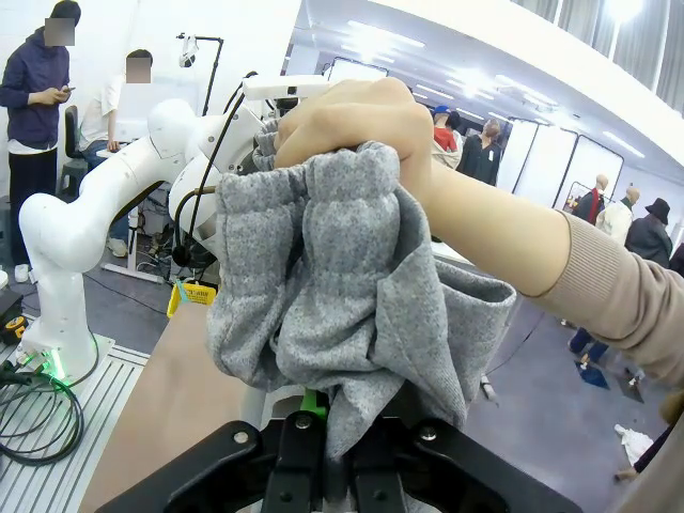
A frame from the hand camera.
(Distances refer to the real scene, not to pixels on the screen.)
point (190, 324) to point (486, 53) straight line: 4.40 m
closer to camera (point (493, 56) vs point (566, 148)): point (493, 56)
point (199, 491) camera distance: 0.08 m
